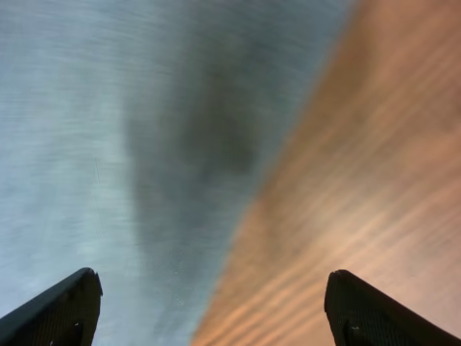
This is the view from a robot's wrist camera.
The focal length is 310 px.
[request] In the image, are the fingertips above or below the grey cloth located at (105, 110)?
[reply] The fingertips appear below the grey cloth located at (105, 110) in the image.
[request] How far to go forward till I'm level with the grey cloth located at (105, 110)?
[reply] Something like 7 centimetres.
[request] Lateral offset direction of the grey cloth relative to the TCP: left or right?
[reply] I'd say left.
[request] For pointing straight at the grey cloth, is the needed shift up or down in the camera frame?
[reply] Up, in its own frame.
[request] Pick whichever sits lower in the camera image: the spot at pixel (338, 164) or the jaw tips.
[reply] In the camera image, the jaw tips appear lower than the spot at pixel (338, 164).
